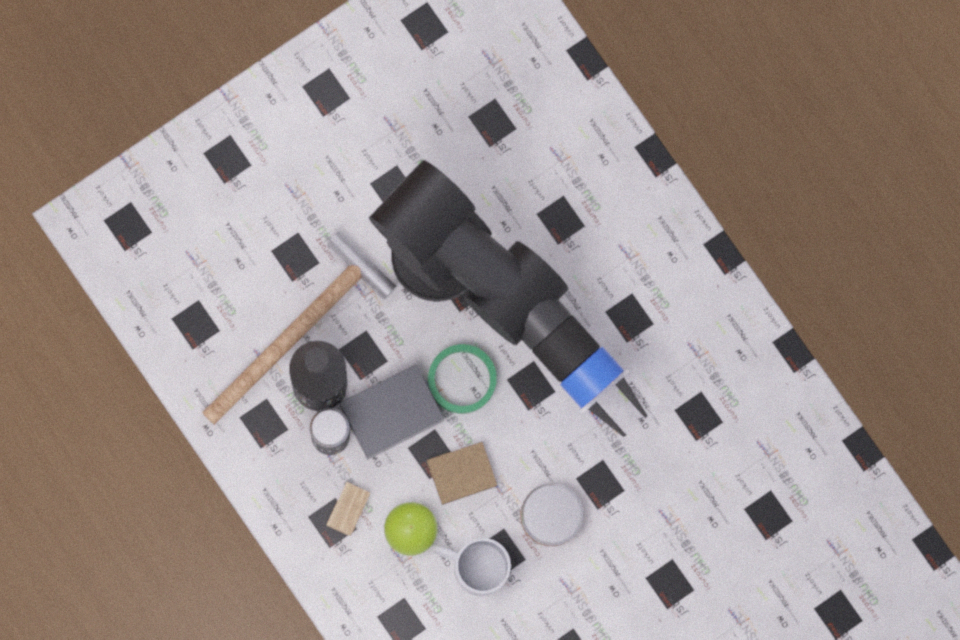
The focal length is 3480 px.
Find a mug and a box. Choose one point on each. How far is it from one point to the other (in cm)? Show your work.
Mug: at (478, 566), depth ≈ 473.5 cm
Box: at (462, 473), depth ≈ 473.0 cm
Gap in the image plane ≈ 12.9 cm
Depth gap = 473.5 - 473.0 = 0.5 cm
Straight-line distance = sqrt(gap in the image plane^2 + depth gap^2) = sqrt(12.9^2 + 0.5^2) = 12.9 cm
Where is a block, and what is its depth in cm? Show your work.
Position in the image: (348, 509)
Edge pixels: (338, 530), (358, 487)
Size in the image = sqrt((358 - 338)^2 + (530 - 487)^2) = 47 px
Physical size ≈ 6.5 cm
Depth = focal length * physical size / size in the image = 3480 * 6.5 / 47 = 481.3 cm
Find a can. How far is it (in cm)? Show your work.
Position in the image: (551, 514)
Edge pixels: (551, 483), (551, 546)
Size in the image = 546 - 483 = 63 px
Physical size ≈ 8.5 cm
Depth = focal length * physical size / size in the image = 3480 * 8.5 / 63 = 469.5 cm
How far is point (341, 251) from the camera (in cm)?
476.2
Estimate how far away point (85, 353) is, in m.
5.70
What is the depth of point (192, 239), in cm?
478.3
